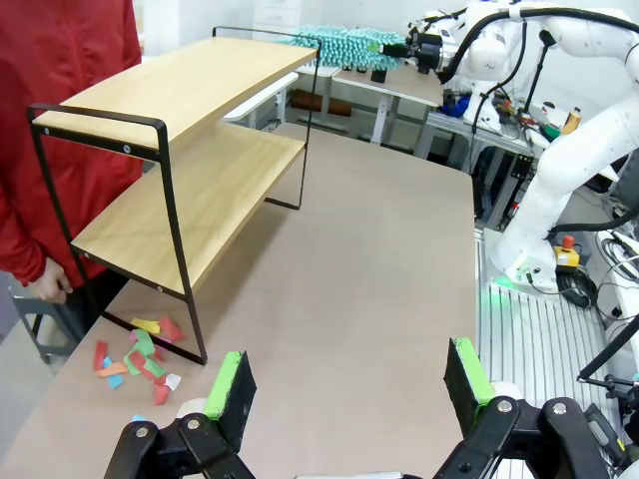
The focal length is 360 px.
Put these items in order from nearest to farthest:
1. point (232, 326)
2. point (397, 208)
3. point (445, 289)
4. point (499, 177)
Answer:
point (232, 326) < point (445, 289) < point (397, 208) < point (499, 177)

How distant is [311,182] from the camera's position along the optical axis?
33.62 inches

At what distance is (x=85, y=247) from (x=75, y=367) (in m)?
0.19

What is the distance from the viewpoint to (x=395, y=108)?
8.769 feet

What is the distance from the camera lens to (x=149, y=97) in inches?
12.89

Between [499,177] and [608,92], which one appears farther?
[608,92]

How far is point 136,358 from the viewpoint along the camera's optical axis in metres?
0.47

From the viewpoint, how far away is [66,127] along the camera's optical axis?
270 millimetres

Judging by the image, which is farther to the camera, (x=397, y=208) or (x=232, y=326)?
(x=397, y=208)

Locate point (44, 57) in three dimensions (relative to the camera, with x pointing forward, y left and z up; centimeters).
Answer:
(39.1, 44.3, 29.9)

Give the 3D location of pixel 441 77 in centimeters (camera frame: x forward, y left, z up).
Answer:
(81.5, -29.6, 42.5)

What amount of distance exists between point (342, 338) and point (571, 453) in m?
0.49

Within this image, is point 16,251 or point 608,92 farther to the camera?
point 608,92

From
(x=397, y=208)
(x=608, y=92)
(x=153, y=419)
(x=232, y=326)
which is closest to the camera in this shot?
(x=153, y=419)

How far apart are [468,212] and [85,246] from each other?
82.2 centimetres

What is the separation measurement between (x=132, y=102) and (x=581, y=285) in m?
1.17

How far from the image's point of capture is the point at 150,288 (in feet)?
1.85

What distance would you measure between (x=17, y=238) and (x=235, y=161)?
434 mm

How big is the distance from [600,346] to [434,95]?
1.61 m

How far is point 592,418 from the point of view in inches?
22.29

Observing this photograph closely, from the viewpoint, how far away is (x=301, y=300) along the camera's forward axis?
0.60 meters

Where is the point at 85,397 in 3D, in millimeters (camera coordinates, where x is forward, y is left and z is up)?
(404, 339, -216)

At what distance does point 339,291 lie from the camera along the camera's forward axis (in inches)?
24.49
